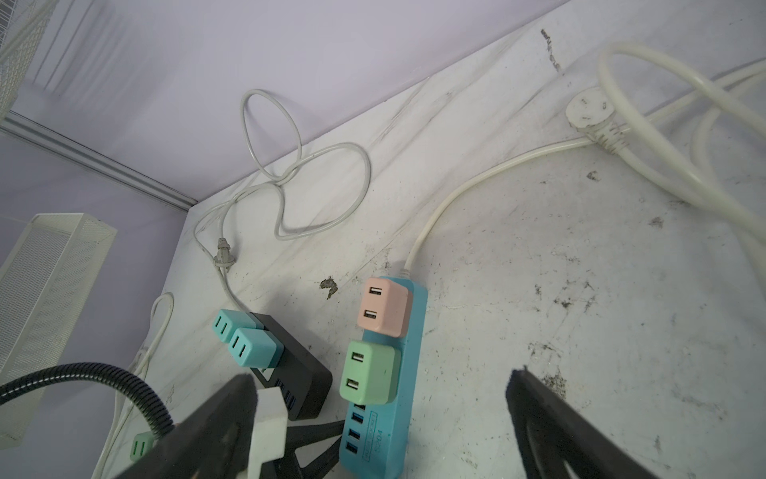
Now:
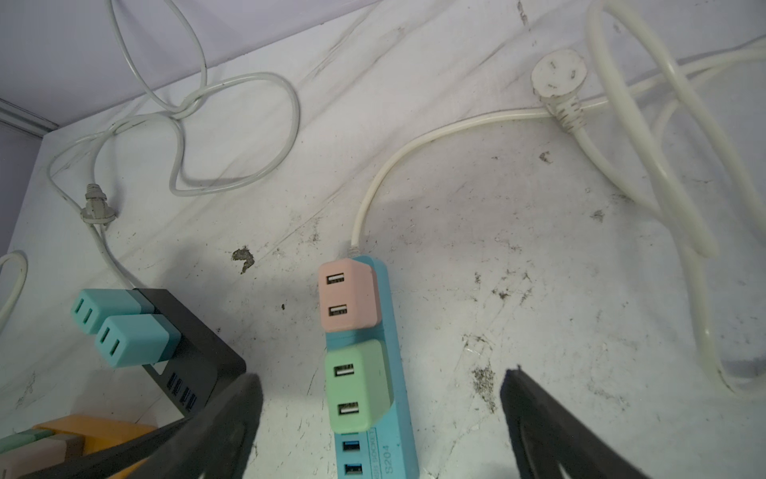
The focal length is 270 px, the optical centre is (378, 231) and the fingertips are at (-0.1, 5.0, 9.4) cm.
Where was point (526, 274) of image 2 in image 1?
[587, 283]
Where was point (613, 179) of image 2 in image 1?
[665, 187]
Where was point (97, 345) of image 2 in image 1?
[230, 350]
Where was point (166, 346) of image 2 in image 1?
[274, 354]
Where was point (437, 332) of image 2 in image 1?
[502, 342]
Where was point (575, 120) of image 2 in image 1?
[617, 142]
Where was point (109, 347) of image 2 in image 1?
[238, 351]
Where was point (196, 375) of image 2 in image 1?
[295, 382]
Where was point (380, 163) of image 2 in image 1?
[439, 199]
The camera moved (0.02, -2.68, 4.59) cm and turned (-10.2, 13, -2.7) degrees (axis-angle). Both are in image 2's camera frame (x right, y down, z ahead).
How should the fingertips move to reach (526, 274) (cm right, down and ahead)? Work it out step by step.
In image 1: (587, 283)
Lens distortion: small
With the camera's turn undone = (587, 283) rotated by (10.2, -13, 2.7) degrees = (498, 238)
Shift in y = 238 − 274 = -36 px
Pixels from centre = 238 − 231 = 7 px
Depth = (focal length × move down − pixels from centre × move ahead) / shift = (270 × (-2.68) − 7 × 4.59) / (-36) = (-723.6 − 32.13) / (-36) = -755.73 / (-36) = 21.0 cm
Right of the camera ≈ 11.6 cm
Down from the camera ≈ 3.2 cm
Offset = (right, down, depth) − fingertips = (11.6, 3.2, 21.0) − (-0.1, 5.0, 9.4) = (11.7, -1.8, 11.6) cm
Between the fingers? no
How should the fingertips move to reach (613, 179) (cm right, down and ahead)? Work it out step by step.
In image 1: (665, 187)
Lens distortion: small
With the camera's turn undone = (665, 187) rotated by (10.2, -13, 2.7) degrees = (568, 159)
Shift in x = 568 − 613 = -45 px
Pixels from centre = 568 − 378 = 190 px
Depth = (focal length × move right − pixels from centre × move ahead) / shift = (270 × 0.02 − 190 × 4.59) / (-45) = (5.4 − 872.1) / (-45) = -866.7 / (-45) = 19.3 cm
Right of the camera ≈ 16.9 cm
Down from the camera ≈ -3.5 cm
Offset = (right, down, depth) − fingertips = (16.9, -3.5, 19.3) − (-0.1, 5.0, 9.4) = (17.0, -8.5, 9.9) cm
Between the fingers? no
